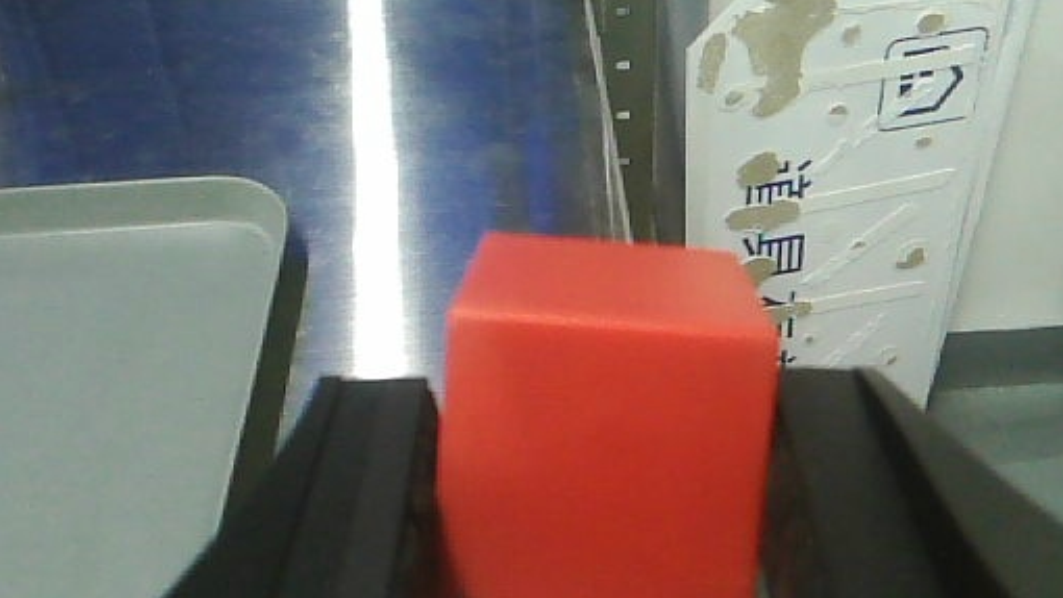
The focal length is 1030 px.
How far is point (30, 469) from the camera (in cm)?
31.9
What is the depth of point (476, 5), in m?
0.526
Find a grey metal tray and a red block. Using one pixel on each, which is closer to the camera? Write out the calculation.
Grey metal tray: at (99, 311), depth ≈ 36.7 cm
Red block: at (607, 428), depth ≈ 10.1 cm
Comparison: 10.1 < 36.7
Closer: red block
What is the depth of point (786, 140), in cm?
93.1
